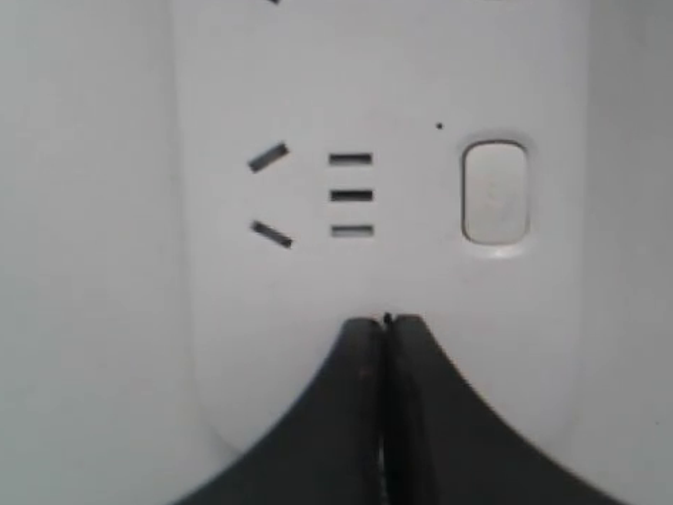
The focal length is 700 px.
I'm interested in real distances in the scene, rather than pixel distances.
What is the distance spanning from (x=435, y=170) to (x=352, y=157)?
0.049 feet

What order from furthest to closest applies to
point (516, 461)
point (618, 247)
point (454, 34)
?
point (618, 247) → point (454, 34) → point (516, 461)

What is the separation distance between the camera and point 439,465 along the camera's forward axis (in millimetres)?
73

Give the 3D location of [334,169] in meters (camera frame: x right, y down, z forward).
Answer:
(0.000, -0.015, 0.125)

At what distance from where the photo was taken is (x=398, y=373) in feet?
0.32

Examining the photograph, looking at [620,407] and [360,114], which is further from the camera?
[620,407]

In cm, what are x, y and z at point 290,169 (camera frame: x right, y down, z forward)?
(-0.8, -1.5, 12.6)

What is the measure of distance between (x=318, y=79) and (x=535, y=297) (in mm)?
56

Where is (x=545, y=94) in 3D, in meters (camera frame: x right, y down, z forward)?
(0.036, -0.027, 0.119)

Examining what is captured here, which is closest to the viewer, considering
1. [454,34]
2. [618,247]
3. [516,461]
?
[516,461]

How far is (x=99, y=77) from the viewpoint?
148mm

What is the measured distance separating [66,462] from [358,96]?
0.11 m

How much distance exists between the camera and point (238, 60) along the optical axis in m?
0.12

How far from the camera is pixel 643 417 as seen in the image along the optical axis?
0.503 ft

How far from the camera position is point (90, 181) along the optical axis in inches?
6.03

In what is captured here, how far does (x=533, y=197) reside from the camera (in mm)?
123

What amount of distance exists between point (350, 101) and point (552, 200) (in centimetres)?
4.0

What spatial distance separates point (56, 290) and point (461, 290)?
90mm

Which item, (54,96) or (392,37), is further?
(54,96)

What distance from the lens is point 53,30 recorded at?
5.77 inches

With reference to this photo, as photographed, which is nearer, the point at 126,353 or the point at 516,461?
the point at 516,461

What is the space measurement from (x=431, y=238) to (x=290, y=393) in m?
0.04

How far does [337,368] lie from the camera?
97 mm
